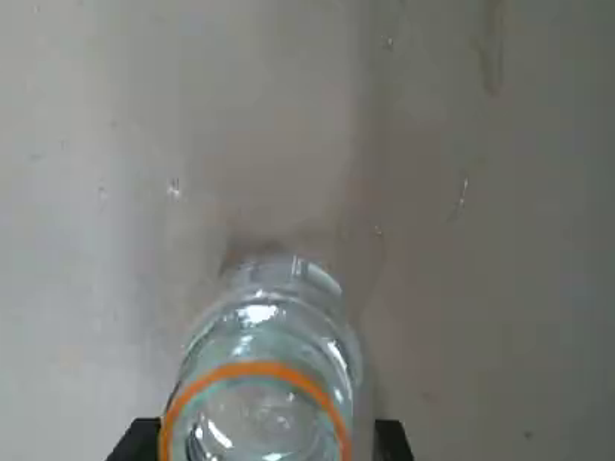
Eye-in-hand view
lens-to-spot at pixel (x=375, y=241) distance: 21.4 cm.
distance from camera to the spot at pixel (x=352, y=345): 21.4 cm.
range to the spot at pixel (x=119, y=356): 21.9 cm.
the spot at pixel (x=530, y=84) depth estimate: 20.7 cm.
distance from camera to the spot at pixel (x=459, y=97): 20.7 cm.
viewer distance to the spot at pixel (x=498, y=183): 21.2 cm.
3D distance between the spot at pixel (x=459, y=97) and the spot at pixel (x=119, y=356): 15.8 cm.
